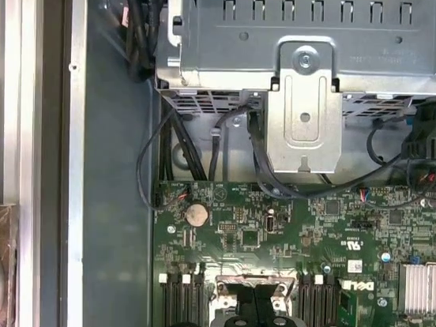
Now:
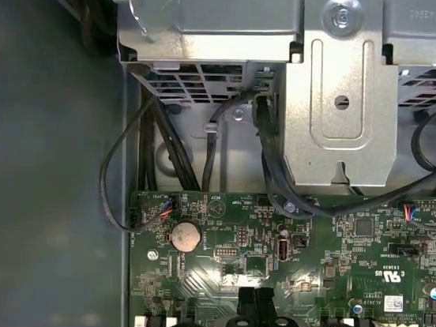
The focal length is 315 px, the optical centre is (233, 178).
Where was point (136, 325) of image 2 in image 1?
[160, 280]
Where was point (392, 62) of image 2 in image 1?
[338, 90]
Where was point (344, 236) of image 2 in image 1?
[317, 215]
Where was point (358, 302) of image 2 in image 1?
[327, 264]
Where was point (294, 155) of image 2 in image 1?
[273, 152]
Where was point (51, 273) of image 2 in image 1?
[113, 230]
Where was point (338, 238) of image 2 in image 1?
[312, 216]
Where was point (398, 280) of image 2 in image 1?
[358, 248]
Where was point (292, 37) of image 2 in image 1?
[272, 73]
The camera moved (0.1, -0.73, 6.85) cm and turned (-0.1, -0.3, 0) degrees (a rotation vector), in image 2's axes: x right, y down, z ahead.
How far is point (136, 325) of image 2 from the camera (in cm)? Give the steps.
Match in image 1: (160, 280)
Lens distortion: small
With the camera's turn undone = (160, 280) rotated by (0.1, 0.3, 0) degrees = (162, 279)
Parallax in y = 279 − 325 = -46 px
Pixels from centre = 279 − 178 = 101 px
Depth = (focal length × move down − pixels from centre × move ahead) / parallax = (315 × (-0.73) − 101 × 6.85) / (-46) = (-229.95 − 691.85) / (-46) = -921.8 / (-46) = 20.0 cm
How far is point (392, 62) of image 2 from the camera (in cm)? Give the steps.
Match in image 1: (338, 90)
Lens distortion: small
With the camera's turn undone = (338, 90) rotated by (0.1, 0.3, 0) degrees = (340, 89)
Parallax in x = 340 − 392 = -52 px
Pixels from centre = 340 − 233 = 107 px
Depth = (focal length × move right − pixels from centre × move ahead) / parallax = (315 × 0.1 − 107 × 6.85) / (-52) = (31.5 − 732.95) / (-52) = -701.45 / (-52) = 13.5 cm
